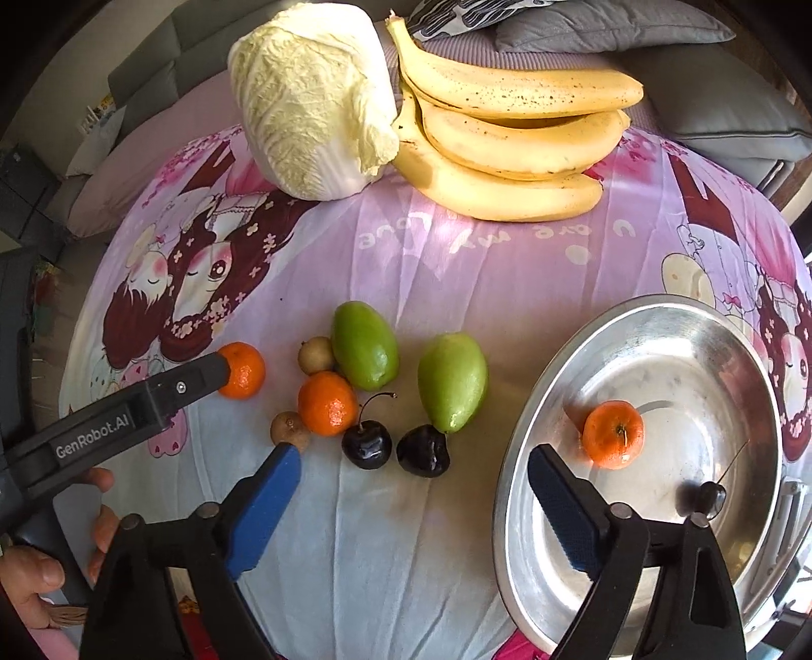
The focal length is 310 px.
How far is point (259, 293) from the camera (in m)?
0.221
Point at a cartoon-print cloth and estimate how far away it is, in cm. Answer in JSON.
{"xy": [376, 564], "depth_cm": 15.6}
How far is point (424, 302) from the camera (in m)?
0.196
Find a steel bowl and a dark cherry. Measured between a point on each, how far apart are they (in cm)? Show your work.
Steel bowl: pixel (669, 356), depth ≈ 15.6 cm
Dark cherry: pixel (421, 450), depth ≈ 15.7 cm
Difference in the image plane ≈ 17.4 cm
Depth difference = 15.7 − 15.6 = 0.1 cm
Total distance = √(difference in the image plane² + depth difference²) = √(17.4² + 0.1²) = 17.4 cm
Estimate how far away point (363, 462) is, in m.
0.163
